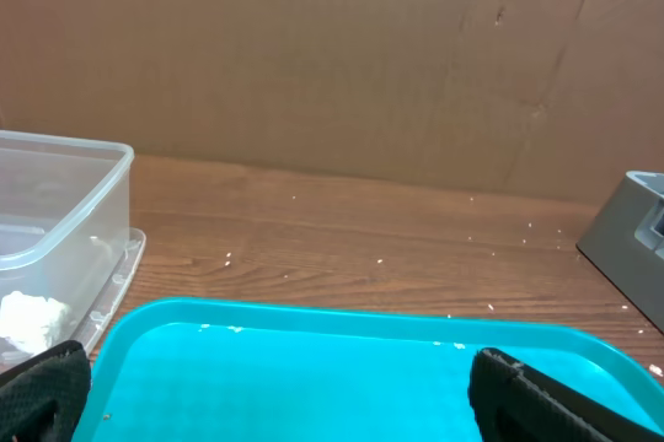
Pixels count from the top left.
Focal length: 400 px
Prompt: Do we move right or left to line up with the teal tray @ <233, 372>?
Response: Left.

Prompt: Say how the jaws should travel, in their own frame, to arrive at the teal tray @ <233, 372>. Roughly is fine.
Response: 35mm left, 150mm down, 138mm forward.

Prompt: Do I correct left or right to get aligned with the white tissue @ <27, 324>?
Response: Left.

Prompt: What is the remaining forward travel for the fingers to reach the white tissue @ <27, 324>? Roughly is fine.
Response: 124mm.

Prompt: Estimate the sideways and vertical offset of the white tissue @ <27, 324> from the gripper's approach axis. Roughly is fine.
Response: 159mm left, 96mm down.

